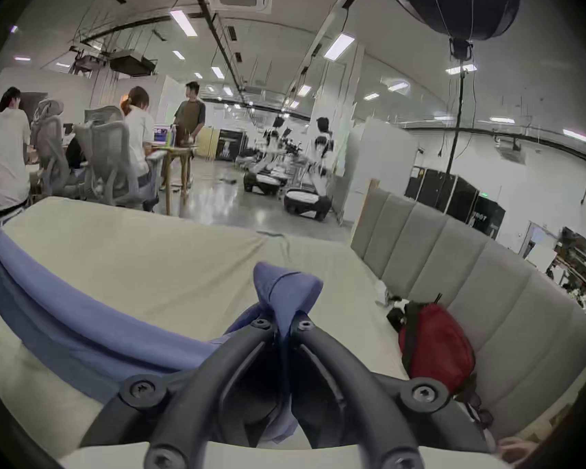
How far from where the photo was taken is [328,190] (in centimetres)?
327.2

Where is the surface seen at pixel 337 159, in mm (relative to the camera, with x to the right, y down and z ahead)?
(736, -1232, 3020)

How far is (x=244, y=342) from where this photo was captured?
7.6 cm

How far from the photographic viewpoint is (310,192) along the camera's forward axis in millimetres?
2935

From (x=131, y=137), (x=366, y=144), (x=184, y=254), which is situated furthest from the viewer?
(x=366, y=144)

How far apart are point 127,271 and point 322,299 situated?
59.0 cm

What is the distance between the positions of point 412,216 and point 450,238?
0.17m

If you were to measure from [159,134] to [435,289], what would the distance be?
7.339ft

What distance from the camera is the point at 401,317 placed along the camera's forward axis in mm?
481

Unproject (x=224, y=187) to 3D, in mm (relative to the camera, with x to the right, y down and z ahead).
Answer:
(-1301, -886, 3465)

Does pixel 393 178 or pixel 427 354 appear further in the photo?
pixel 393 178

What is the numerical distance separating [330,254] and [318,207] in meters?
2.10

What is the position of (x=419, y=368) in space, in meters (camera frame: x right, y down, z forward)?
(0.299, 0.318, 0.325)

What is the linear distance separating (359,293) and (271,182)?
10.457ft

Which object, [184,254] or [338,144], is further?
[338,144]

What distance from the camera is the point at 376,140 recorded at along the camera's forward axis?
2.61 m

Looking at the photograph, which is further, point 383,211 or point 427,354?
point 383,211

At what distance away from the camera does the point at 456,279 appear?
40.2cm

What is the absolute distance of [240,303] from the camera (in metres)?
0.47

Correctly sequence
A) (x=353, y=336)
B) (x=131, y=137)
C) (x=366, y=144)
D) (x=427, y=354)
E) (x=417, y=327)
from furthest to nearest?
(x=366, y=144) > (x=131, y=137) > (x=353, y=336) > (x=417, y=327) > (x=427, y=354)

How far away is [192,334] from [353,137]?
10.215 feet

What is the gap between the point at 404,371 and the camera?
0.36m

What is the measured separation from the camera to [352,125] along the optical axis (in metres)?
2.65
